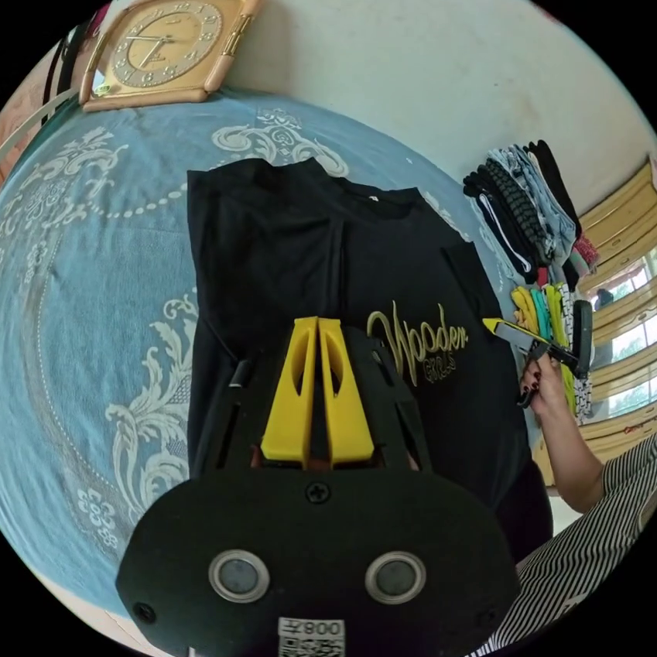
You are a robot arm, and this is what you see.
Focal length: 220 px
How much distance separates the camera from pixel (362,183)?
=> 0.410 meters
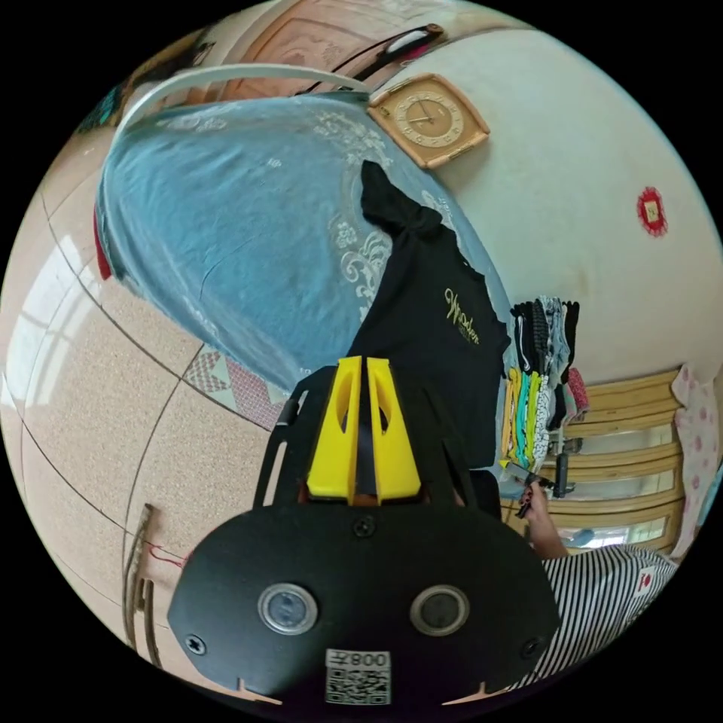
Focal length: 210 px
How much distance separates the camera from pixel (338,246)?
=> 0.349 meters
